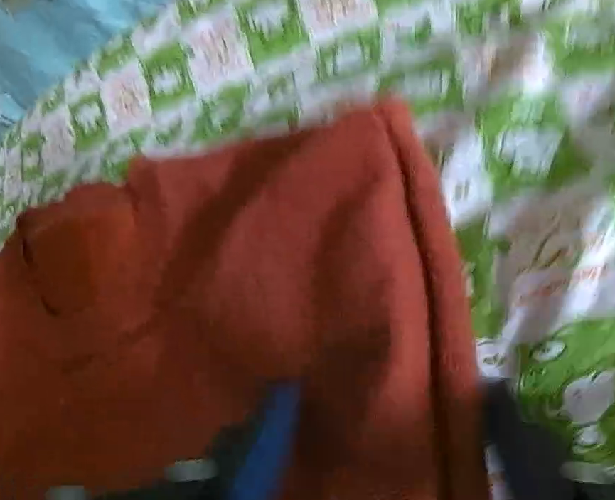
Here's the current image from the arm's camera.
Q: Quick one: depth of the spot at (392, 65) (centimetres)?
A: 19.5 centimetres
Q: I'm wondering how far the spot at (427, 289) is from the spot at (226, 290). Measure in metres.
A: 0.071 metres
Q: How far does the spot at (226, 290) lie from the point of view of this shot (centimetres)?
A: 15.3 centimetres
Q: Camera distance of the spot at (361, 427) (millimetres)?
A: 107 millimetres
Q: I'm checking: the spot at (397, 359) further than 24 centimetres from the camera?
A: no
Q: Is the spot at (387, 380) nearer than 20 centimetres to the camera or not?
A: yes
